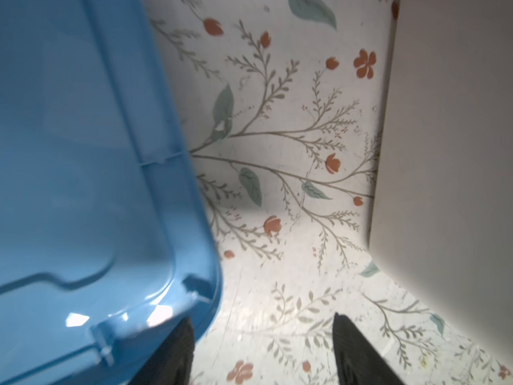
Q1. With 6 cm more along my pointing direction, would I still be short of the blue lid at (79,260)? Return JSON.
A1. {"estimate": false}

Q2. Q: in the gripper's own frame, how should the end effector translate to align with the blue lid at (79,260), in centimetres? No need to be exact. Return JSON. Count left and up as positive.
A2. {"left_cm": 9, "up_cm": 1}

